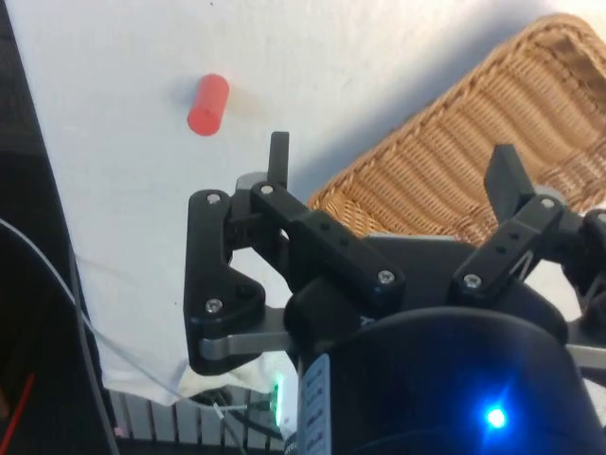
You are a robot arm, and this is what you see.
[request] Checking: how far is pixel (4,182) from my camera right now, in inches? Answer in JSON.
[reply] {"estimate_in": 61}
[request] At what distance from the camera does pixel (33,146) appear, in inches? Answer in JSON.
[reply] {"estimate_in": 62}
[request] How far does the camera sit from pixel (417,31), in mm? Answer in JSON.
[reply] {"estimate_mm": 510}
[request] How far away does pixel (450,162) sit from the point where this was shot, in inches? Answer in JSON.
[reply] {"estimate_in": 23}
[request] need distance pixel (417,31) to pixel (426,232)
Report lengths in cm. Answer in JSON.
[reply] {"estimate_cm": 24}
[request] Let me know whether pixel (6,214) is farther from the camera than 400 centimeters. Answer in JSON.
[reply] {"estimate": false}
